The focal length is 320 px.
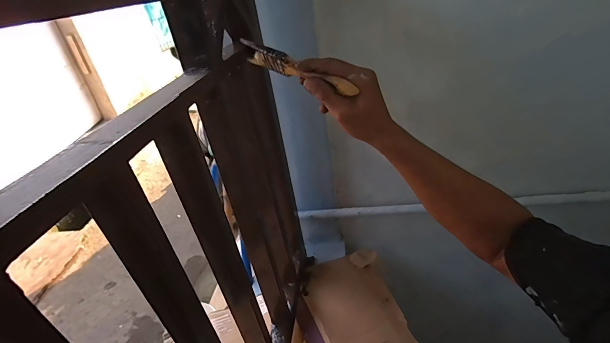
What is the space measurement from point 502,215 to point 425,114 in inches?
11.84

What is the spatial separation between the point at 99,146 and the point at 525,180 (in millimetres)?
654

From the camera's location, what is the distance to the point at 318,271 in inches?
29.57

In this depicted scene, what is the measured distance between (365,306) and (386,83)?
48.1cm

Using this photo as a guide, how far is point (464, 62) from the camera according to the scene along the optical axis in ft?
1.707

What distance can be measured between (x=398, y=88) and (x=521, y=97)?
22.2cm

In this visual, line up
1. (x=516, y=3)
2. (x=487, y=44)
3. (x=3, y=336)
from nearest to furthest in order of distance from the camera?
1. (x=3, y=336)
2. (x=516, y=3)
3. (x=487, y=44)

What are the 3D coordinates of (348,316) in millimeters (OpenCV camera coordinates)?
(93, 305, 661)

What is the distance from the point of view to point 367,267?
30.65 inches

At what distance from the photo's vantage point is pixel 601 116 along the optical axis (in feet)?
1.269

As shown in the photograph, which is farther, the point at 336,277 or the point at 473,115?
the point at 336,277

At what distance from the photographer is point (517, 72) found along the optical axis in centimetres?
45.3

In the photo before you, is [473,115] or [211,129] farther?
[473,115]

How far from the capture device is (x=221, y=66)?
357 millimetres

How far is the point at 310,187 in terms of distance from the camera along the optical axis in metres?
0.756

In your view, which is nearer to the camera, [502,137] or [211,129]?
[211,129]

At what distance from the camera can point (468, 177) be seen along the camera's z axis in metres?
0.411

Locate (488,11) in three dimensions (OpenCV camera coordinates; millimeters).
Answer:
(254, -220, 430)

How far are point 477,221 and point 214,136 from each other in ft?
1.137

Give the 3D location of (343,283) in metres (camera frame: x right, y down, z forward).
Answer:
(0.091, 0.261, 0.735)

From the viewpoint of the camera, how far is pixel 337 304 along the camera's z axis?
68.4 centimetres

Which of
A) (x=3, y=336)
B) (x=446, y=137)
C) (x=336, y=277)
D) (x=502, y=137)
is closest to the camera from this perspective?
(x=3, y=336)

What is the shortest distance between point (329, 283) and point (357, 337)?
141 mm
